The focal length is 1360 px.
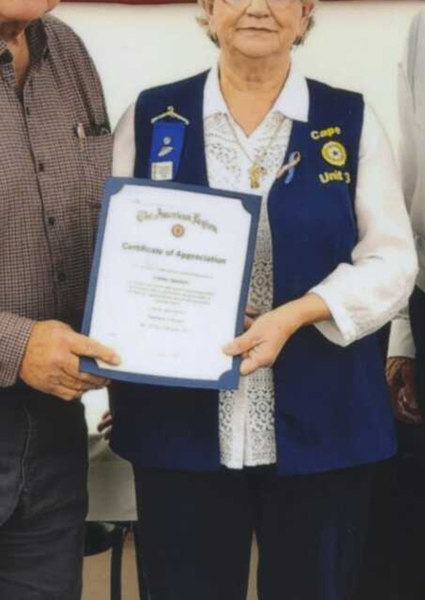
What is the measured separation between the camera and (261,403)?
7.10 feet

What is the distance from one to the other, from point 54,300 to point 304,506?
1.71ft

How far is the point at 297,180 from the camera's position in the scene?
7.06 ft

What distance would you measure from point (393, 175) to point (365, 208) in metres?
0.08

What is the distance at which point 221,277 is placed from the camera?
2.06m

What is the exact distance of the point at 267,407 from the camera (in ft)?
7.10

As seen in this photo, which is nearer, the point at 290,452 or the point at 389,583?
the point at 290,452

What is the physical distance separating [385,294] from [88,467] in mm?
738

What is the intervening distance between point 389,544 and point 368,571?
74mm

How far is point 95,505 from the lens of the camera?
9.02 feet

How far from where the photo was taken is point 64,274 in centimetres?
217

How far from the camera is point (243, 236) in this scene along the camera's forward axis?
2.06 metres

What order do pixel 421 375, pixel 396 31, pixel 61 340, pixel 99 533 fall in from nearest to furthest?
pixel 61 340, pixel 421 375, pixel 99 533, pixel 396 31

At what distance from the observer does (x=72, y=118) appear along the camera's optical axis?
223 cm

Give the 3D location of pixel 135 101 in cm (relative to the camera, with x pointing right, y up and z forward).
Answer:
(-13, 32, 224)

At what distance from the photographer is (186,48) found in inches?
189

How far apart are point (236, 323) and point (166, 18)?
289 cm

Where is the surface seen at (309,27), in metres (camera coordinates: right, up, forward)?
(0.16, 0.45, 2.25)

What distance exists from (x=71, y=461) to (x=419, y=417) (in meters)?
0.71

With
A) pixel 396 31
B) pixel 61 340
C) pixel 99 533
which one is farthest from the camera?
pixel 396 31

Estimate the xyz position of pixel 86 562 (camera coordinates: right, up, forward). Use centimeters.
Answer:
(-42, -87, 456)

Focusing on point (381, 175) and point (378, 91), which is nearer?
point (381, 175)
